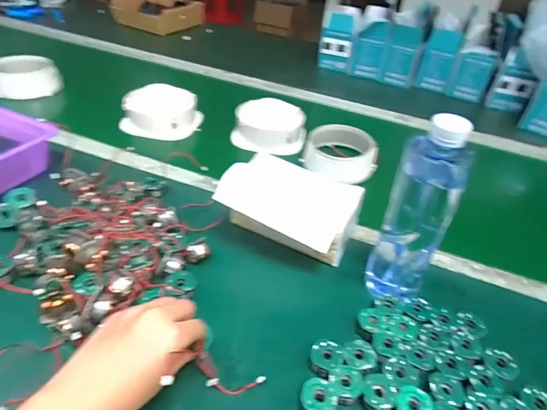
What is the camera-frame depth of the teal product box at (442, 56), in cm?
98.6
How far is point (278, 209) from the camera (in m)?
0.447
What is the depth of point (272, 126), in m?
0.695
